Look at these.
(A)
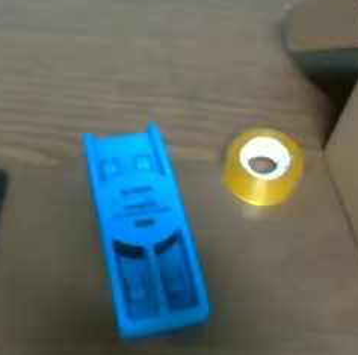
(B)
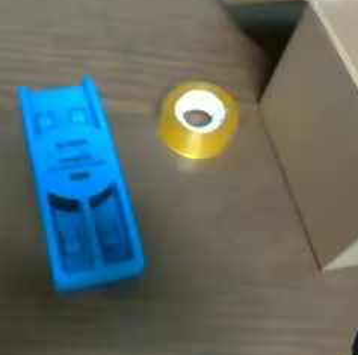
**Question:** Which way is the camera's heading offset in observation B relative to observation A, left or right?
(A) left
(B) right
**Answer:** (B) right

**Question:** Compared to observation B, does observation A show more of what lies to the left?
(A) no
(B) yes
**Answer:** (B) yes

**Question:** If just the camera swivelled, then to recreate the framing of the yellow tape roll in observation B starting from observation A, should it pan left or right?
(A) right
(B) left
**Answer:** (A) right

